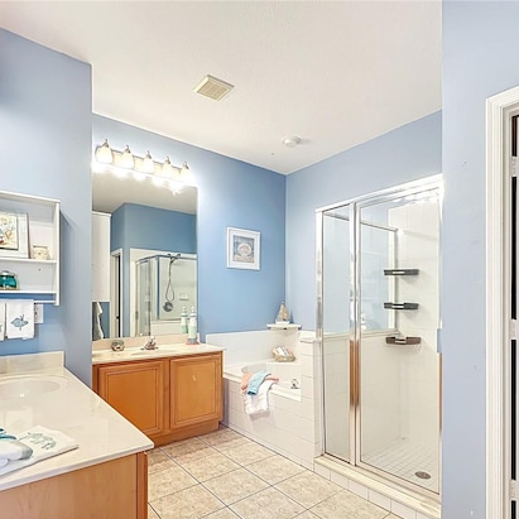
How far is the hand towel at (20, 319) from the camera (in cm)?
194.2
